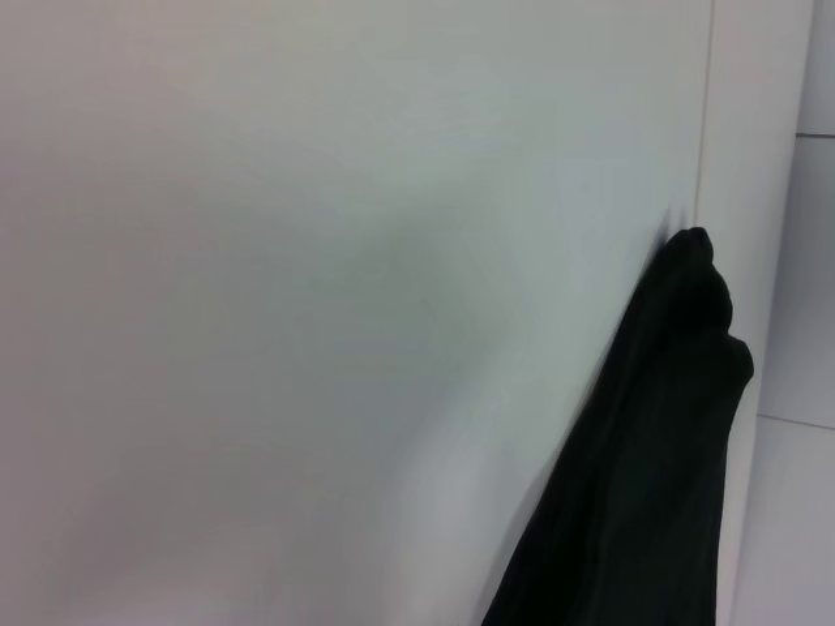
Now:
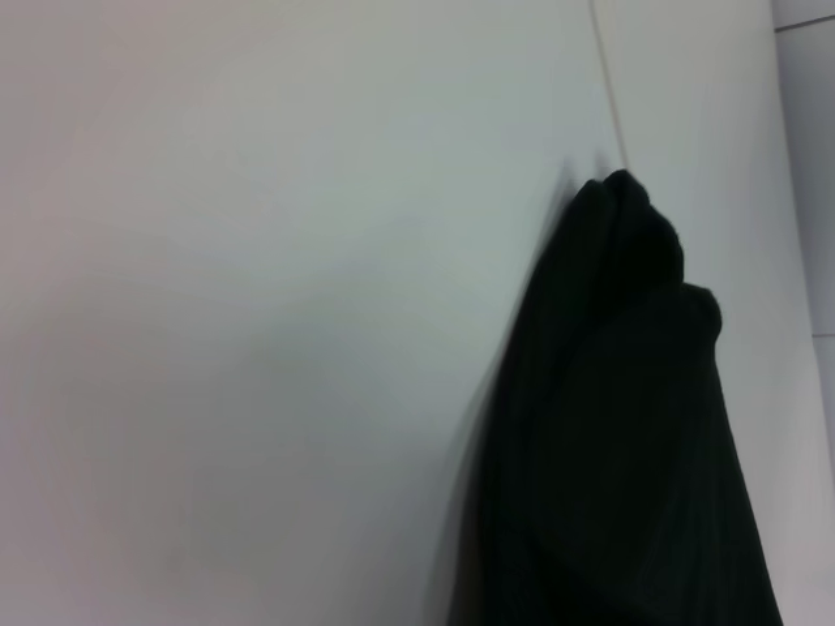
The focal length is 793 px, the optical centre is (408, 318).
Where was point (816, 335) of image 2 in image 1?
[759, 415]
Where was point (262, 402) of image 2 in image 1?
[514, 331]
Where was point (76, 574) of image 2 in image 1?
[437, 407]
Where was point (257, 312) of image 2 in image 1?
[526, 267]
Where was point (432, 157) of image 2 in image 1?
[612, 183]
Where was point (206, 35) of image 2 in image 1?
[550, 65]
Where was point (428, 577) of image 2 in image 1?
[545, 498]
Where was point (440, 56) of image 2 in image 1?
[632, 107]
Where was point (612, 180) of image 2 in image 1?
[692, 234]
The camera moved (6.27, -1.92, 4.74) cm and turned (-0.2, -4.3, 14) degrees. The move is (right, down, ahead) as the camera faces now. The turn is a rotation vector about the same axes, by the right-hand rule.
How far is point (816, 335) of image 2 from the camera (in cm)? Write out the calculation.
Match in image 1: (759, 415)
Lens distortion: small
Corrected for the turn = (759, 415) rotated by (0.2, 4.3, -14) degrees = (846, 317)
Parallax in x = 846 - 816 = 30 px
Pixels from centre = 846 - 408 = 438 px
Depth = (focal length · move right - pixels from centre · move ahead) / parallax = (793 · 6.27 - 438 · 4.74) / 30 = (4972.11 - 2076.12) / 30 = 2895.99 / 30 = 96.5 cm
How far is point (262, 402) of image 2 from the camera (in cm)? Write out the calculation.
Match in image 1: (514, 331)
Lens distortion: small
Corrected for the turn = (514, 331) rotated by (0.2, 4.3, -14) degrees = (574, 295)
Parallax in x = 574 - 262 = 312 px
Pixels from centre = 574 - 408 = 166 px
Depth = (focal length · move right - pixels from centre · move ahead) / parallax = (793 · 6.27 - 166 · 4.74) / 312 = (4972.11 - 786.84) / 312 = 4185.27 / 312 = 13.4 cm
